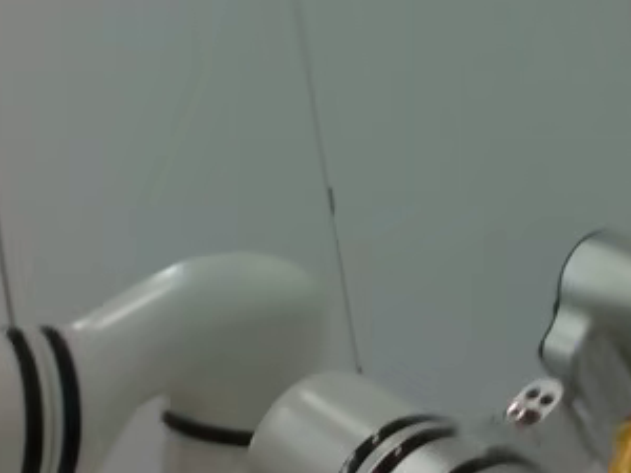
Question: If I'm looking through this camera, how far away is the point at (442, 66)?
Answer: approximately 1.33 m

Question: Estimate, in the real 3D scene, the distance from the point at (472, 85) to the point at (446, 34).
Answer: approximately 0.06 m

Question: Please report the distance between the lens and the point at (434, 295).
Answer: approximately 1.36 m

Question: Where along the depth axis is the point at (451, 30), counting from the camera?
Answer: approximately 1.33 m

Question: What depth would a depth sensor at the camera report for the point at (446, 34)?
Answer: approximately 1.33 m

Question: How far does the camera sit from the point at (472, 85)?
Answer: approximately 1.33 m

Question: How far into the scene is the point at (526, 93), counting from the camera?
Answer: approximately 1.32 m

